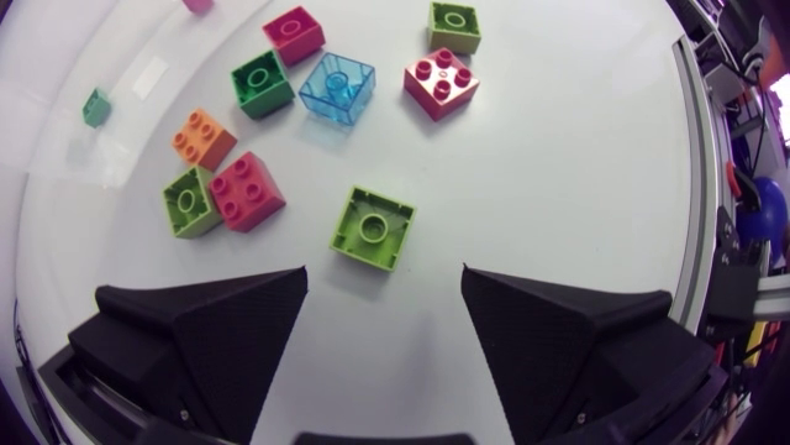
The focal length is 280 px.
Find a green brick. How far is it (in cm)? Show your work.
Position in the image: (368, 239)
Edge pixels: (361, 260), (384, 197)
Size in the image = √((384 − 361)² + (260 − 197)²) = 67 px
Real size ≈ 3.2 cm
Distance from the camera = focal length × real size ÷ size in the image = 280 × 3.2 ÷ 67 = 13.4 cm
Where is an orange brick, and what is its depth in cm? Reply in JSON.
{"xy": [204, 141], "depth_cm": 14.0}
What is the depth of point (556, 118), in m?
0.159
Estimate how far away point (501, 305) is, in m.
0.075
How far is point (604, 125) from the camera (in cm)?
15.9
